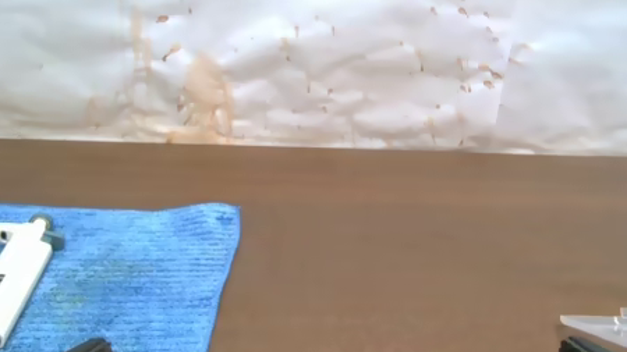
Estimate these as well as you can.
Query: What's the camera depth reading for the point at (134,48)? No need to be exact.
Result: Approx. 577 millimeters
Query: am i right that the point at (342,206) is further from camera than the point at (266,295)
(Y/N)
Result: Y
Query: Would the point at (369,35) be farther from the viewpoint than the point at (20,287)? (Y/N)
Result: Y
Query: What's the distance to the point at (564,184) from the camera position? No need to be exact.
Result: Approx. 557 millimeters
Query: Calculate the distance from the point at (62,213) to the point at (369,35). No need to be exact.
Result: Approx. 406 millimeters
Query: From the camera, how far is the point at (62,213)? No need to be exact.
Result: Approx. 452 millimeters
